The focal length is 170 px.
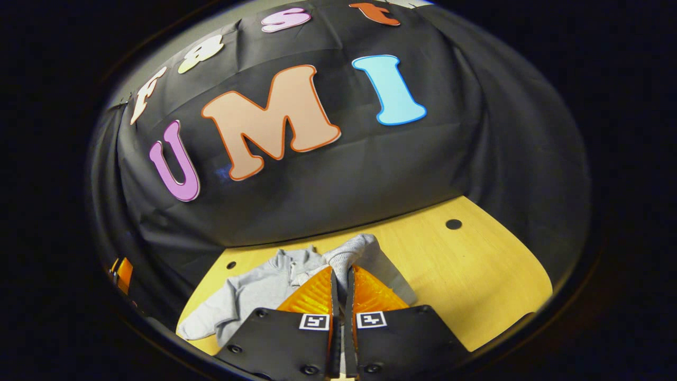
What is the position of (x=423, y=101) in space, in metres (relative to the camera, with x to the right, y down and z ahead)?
(0.282, -0.353, 0.435)

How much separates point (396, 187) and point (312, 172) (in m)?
0.28

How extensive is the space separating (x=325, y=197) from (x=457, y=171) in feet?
1.68

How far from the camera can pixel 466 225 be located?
0.40 meters

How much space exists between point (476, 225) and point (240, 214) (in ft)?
2.66

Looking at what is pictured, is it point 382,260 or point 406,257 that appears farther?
point 406,257

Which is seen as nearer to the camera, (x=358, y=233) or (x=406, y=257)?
(x=406, y=257)

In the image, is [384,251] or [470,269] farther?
[384,251]

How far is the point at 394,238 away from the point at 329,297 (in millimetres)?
438

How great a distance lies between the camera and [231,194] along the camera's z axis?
0.52 m

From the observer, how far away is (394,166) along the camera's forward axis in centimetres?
52.3

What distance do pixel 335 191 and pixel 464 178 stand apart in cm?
51.9

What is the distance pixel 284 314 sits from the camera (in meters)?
0.06

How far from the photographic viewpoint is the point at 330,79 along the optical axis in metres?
0.42

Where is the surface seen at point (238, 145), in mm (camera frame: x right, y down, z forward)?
(-322, -178, 457)

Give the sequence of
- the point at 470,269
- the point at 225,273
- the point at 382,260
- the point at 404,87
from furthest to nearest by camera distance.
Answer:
1. the point at 225,273
2. the point at 404,87
3. the point at 470,269
4. the point at 382,260

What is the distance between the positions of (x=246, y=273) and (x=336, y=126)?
614 millimetres

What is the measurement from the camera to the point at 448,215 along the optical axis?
483 mm

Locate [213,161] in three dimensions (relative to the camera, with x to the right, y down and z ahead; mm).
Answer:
(-437, -132, 461)

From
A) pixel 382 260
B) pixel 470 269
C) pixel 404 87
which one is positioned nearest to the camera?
pixel 382 260

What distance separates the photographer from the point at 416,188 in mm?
554

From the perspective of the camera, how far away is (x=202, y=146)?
0.42 metres

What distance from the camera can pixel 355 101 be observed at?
446 millimetres
